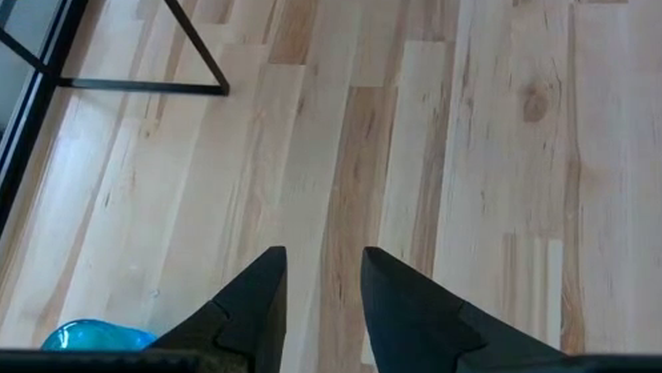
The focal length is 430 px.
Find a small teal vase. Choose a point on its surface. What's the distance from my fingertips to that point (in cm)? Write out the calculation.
Where the fingertips would meet: pixel (330, 266), depth ≈ 11.0 cm
Small teal vase: pixel (84, 335), depth ≈ 28.5 cm
Ahead = object depth − fingertip depth = 28.5 − 11.0 = 17.5 cm
Right of the fingertips ≈ -14.7 cm
Down from the fingertips ≈ 7.6 cm
Straight-line distance = √(ahead² + right² + down²) = √(17.5² + (-14.7)² + 7.6²) = 24.1 cm
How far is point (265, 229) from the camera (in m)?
0.37
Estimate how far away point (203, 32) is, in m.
0.45
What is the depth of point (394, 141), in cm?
36.4
